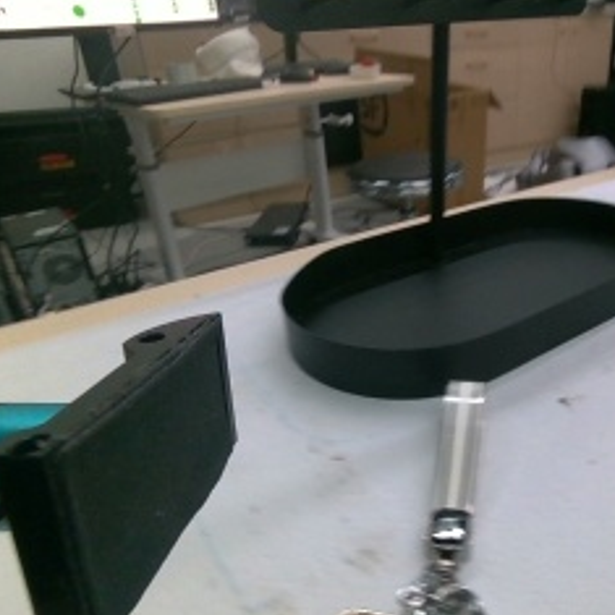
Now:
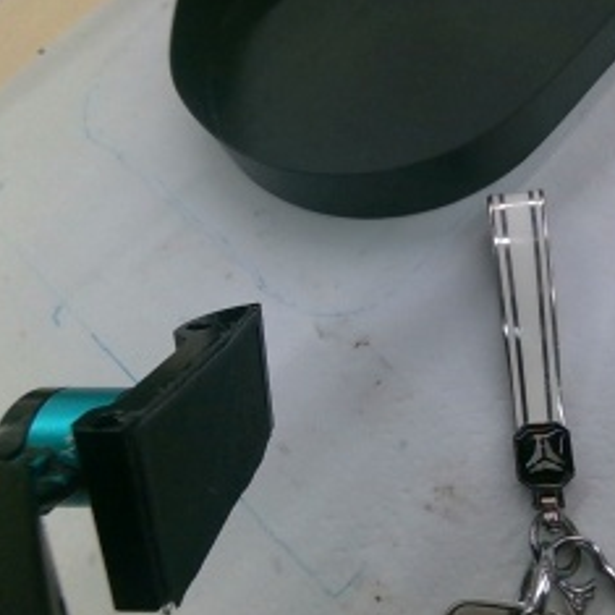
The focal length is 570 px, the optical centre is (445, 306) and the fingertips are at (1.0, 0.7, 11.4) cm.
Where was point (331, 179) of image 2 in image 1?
[351, 351]
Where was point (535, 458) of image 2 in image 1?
[442, 528]
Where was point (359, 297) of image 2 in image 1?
[347, 434]
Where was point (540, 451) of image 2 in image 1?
[448, 525]
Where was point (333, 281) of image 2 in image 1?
[332, 423]
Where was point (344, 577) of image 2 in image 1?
[263, 599]
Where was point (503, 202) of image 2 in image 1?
[458, 383]
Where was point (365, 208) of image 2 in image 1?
[367, 385]
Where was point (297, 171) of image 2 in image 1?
[331, 342]
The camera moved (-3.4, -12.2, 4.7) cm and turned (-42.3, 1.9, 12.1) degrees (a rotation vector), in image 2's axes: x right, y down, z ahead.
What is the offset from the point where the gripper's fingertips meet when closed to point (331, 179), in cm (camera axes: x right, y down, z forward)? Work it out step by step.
Match in image 1: (351, 351)
Lens distortion: small
Corrected for the turn = (351, 351) rotated by (42.3, -1.9, -12.1) degrees = (266, -103)
Shift in y = -103 - 179 = -282 px
Pixels from centre = -103 - 306 = -409 px
Depth = (focal length * move down - pixels from centre * move ahead) / shift = (570 * (-12.2) - (-409) * 4.7) / (-282) = (-6954 - (-1922.3)) / (-282) = -5031.7 / (-282) = 17.8 cm
Right of the camera = (x - centre x) * depth / focal length = (331 - 445) * 17.8 / 570 = -3.6 cm
Down from the camera = (y - centre y) * depth / focal length = (179 - 306) * 17.8 / 570 = -4.0 cm
From the fingertips = (right, down, depth) - fingertips = (-3.6, -4.0, 17.8) - (1.0, 0.7, 11.4) = (-4.6, -4.7, 6.4) cm
Between the fingers? no
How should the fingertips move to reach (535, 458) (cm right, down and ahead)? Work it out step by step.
Match in image 1: (442, 528)
Lens distortion: small
Corrected for the turn = (442, 528) rotated by (42.3, -1.9, -12.1) degrees = (423, 88)
Shift in y = 88 - 458 = -370 px
Pixels from centre = 88 - 306 = -218 px
Depth = (focal length * move down - pixels from centre * move ahead) / shift = (570 * (-12.2) - (-218) * 4.7) / (-370) = (-6954 - (-1024.6)) / (-370) = -5929.4 / (-370) = 16.0 cm
Right of the camera = (x - centre x) * depth / focal length = (535 - 445) * 16.0 / 570 = 2.5 cm
Down from the camera = (y - centre y) * depth / focal length = (458 - 306) * 16.0 / 570 = 4.3 cm
From the fingertips = (right, down, depth) - fingertips = (2.5, 4.3, 16.0) - (1.0, 0.7, 11.4) = (1.5, 3.6, 4.6) cm
Between the fingers? no
